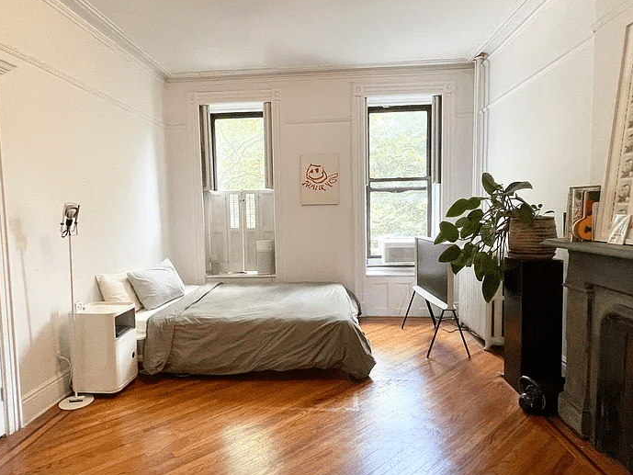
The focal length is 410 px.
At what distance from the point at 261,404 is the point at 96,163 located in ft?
7.55

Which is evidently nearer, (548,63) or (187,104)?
(548,63)

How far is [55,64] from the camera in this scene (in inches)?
109

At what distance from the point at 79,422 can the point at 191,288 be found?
6.20 feet

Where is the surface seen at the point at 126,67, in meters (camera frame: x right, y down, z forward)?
(-1.79, -1.59, 3.76)

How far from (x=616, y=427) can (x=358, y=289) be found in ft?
9.27

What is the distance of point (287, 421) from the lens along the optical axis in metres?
2.49

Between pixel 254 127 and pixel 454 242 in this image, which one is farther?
pixel 254 127

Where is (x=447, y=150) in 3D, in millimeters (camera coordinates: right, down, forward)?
(1429, -955, 4541)

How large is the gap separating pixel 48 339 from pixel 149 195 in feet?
6.30

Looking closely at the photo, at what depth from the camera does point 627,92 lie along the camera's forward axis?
209cm

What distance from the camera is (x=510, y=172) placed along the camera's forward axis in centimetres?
364

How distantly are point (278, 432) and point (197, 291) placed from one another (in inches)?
78.6

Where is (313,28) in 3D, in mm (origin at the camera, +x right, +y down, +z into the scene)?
(-34, -1789, 3506)

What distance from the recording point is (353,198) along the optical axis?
463cm

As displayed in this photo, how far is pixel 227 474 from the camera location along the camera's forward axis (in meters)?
1.96

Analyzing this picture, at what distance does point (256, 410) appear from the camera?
104 inches

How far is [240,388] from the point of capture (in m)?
2.99

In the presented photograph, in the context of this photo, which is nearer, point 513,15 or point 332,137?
point 513,15

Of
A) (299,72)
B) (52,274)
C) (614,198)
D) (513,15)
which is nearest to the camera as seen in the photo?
(614,198)

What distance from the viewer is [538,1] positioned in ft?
10.1

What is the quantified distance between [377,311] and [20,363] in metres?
3.45

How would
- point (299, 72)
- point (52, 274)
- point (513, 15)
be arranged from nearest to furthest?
1. point (52, 274)
2. point (513, 15)
3. point (299, 72)
